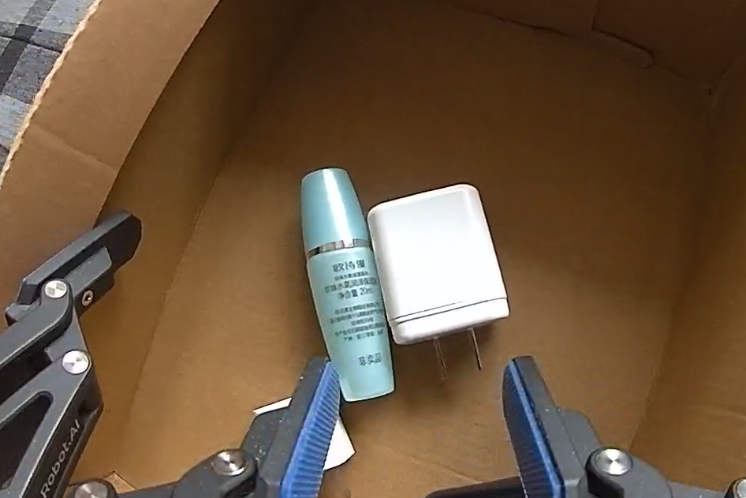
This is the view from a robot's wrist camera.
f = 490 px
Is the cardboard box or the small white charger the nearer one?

The small white charger, by the look of it.

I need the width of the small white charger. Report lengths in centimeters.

4.1 centimetres, roughly.

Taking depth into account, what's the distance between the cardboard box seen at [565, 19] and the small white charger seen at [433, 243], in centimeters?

roughly 12.6 centimetres

